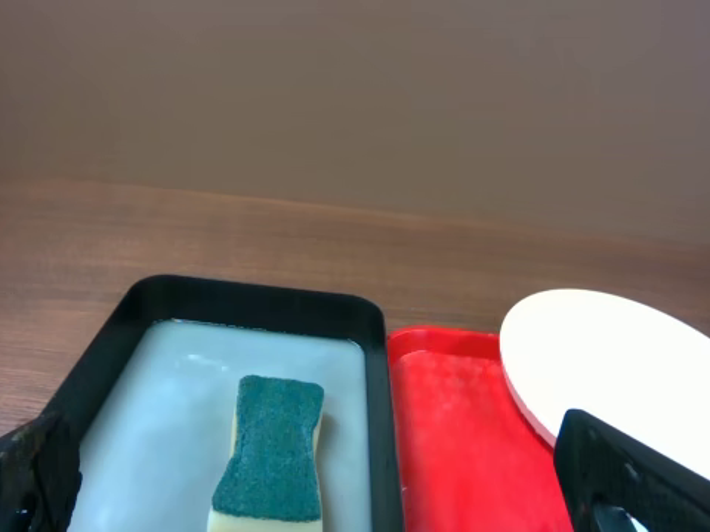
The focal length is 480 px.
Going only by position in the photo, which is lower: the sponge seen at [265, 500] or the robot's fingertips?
The sponge seen at [265, 500] is lower in the photo.
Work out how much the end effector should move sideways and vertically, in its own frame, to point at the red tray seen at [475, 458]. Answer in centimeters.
The alignment correction needed for the red tray seen at [475, 458] in the gripper's own frame is 9.9 centimeters to the right and 16.6 centimeters down.
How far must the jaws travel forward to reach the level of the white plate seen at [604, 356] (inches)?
Along the gripper's pointing direction, the white plate seen at [604, 356] lies ahead of the fingertips by 9.3 inches.
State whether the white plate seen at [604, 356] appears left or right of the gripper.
Compared with the jaws, the white plate seen at [604, 356] is off to the right.
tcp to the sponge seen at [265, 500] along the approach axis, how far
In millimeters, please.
In the pointing direction, the distance still to close between the jaws and the sponge seen at [265, 500] is 87 millimeters.
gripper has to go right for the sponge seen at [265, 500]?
No
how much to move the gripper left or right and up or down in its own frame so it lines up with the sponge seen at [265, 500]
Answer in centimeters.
To center the sponge seen at [265, 500] on the tool axis, the gripper moves 2.5 centimeters to the left and 13.0 centimeters down.
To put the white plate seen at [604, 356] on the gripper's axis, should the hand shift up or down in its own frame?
To aim directly at the white plate seen at [604, 356], the end effector must shift, in its own frame, down.
